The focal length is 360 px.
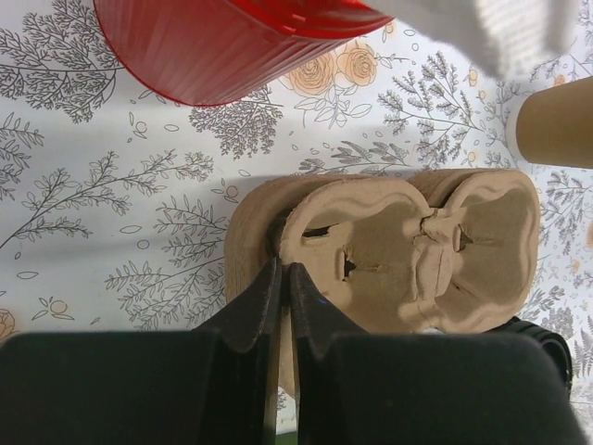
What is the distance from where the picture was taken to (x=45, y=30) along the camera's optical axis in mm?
178

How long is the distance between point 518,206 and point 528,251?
0.03m

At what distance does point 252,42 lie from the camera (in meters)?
0.11

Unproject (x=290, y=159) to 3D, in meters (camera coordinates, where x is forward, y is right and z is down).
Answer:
(0.246, 0.001, -0.045)

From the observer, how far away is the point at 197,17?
0.11 m

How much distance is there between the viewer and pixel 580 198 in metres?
0.41

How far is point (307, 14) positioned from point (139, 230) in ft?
0.53

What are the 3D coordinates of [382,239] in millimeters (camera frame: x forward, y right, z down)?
(202, 52, 8)

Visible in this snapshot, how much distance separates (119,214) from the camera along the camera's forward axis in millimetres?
205

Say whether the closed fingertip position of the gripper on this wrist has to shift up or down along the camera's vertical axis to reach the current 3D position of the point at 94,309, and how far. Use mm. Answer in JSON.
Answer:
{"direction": "down", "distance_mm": 30}

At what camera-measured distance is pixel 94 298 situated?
205 mm

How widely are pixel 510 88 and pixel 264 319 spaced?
357 mm

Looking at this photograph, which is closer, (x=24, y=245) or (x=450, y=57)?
(x=24, y=245)

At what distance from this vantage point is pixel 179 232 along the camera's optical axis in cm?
22.1

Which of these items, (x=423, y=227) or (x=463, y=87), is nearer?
(x=423, y=227)

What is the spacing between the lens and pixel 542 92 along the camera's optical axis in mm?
321

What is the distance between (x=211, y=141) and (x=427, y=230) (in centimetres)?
13.5

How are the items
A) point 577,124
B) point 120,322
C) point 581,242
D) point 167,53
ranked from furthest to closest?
point 581,242 > point 577,124 > point 120,322 > point 167,53

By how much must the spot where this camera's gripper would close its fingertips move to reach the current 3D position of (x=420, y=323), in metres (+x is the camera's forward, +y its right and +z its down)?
(0.051, 0.074, 0.036)

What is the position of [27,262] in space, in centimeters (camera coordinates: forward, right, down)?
(18.9, -13.8, 1.9)

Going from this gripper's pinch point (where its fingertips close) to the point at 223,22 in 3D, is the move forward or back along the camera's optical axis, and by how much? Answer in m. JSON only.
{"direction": "back", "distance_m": 0.047}

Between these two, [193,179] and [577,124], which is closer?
[193,179]

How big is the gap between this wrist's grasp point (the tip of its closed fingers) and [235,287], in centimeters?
2.9

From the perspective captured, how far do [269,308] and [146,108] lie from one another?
158mm

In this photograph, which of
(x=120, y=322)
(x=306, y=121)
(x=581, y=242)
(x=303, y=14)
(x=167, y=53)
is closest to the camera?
(x=303, y=14)

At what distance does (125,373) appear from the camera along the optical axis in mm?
31
